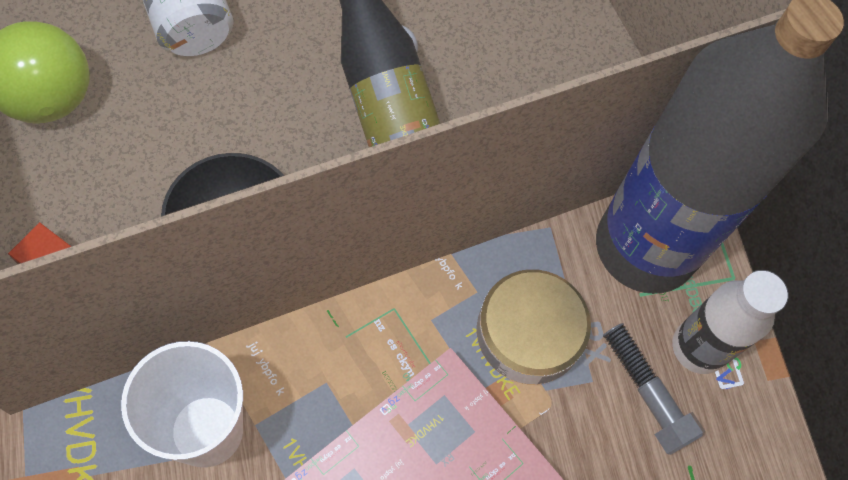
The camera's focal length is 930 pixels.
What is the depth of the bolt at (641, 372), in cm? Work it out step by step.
Actual span ≈ 10.2 cm
Endpoints: (613, 328), (687, 444)
Span in pixels = sqrt((687 - 613)^2 + (444 - 328)^2) = 138 px
Depth = focal length * actual span / span in pixels = 930 * 10.2 / 138 = 68.7 cm
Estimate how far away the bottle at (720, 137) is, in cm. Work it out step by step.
Actual span ≈ 8.5 cm
Endpoints: (673, 94), (773, 186)
Span in pixels = sqrt((773 - 673)^2 + (186 - 94)^2) = 136 px
Depth = focal length * actual span / span in pixels = 930 * 8.5 / 136 = 58.1 cm
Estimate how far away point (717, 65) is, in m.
0.542
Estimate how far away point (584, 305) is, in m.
0.714
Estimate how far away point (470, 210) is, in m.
0.689
